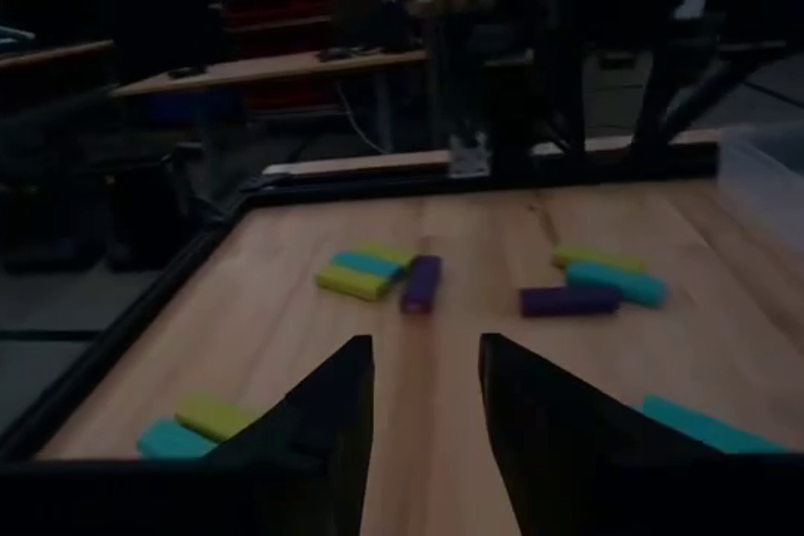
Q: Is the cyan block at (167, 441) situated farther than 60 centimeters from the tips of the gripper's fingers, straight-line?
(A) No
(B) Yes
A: A
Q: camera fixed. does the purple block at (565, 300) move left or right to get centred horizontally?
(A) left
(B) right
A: A
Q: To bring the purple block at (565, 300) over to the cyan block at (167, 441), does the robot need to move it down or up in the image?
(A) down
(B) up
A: A
